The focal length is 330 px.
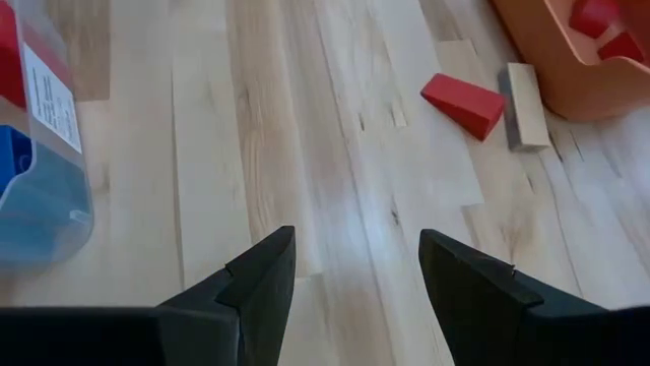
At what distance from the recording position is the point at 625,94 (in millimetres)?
231

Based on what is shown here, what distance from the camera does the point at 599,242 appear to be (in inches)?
9.91

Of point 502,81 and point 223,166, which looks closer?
point 223,166

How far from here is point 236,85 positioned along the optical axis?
25.3 cm

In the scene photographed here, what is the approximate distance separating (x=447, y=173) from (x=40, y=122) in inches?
10.16

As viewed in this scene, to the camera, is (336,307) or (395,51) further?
(395,51)

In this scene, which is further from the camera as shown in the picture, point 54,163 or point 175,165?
point 175,165

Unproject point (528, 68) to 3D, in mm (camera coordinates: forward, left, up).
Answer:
(277, -168, 99)

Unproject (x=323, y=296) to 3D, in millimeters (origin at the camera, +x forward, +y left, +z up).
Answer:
(214, 4, -71)

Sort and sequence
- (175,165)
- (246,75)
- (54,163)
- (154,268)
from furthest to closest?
(246,75)
(175,165)
(154,268)
(54,163)

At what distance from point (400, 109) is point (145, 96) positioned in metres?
0.194

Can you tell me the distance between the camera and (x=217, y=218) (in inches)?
8.68

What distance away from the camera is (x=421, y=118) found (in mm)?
265

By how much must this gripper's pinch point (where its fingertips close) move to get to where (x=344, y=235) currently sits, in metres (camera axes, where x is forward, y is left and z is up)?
(0.119, 0.000, -0.016)

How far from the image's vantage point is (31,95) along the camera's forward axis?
0.574 feet

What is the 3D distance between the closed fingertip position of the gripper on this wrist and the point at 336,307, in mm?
120

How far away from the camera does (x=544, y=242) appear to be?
9.67 inches

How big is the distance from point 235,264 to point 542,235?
0.251 meters

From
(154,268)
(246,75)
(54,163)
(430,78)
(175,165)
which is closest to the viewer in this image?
(54,163)

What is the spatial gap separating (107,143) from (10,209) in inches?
3.61

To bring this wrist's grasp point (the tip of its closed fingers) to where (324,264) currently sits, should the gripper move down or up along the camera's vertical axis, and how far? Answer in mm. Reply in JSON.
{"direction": "down", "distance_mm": 34}

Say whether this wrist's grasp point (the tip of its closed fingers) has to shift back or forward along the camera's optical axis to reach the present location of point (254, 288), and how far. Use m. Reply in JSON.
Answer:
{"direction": "back", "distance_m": 0.043}

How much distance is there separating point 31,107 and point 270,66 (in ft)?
0.498

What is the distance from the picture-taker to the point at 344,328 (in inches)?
8.25

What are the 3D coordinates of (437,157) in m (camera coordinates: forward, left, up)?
(0.256, -0.084, 0.022)

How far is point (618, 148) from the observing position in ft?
0.924

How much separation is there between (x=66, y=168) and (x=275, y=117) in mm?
134
